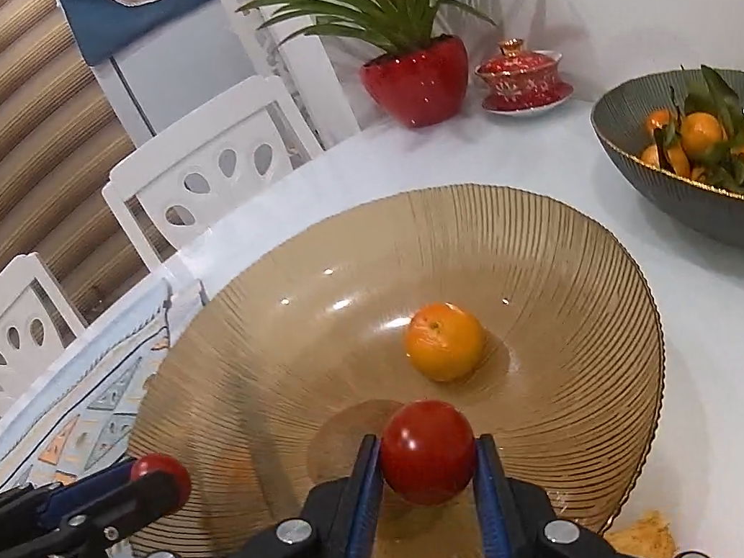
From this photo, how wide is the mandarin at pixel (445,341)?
0.047 meters

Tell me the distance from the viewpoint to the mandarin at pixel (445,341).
0.237 meters

